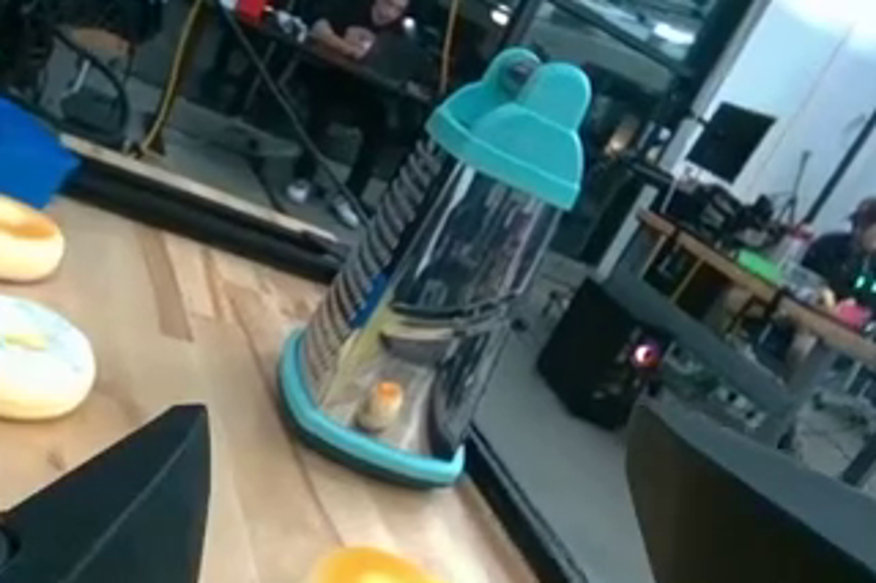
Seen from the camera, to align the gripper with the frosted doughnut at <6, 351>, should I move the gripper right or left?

left

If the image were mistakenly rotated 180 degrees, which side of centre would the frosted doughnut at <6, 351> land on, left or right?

right

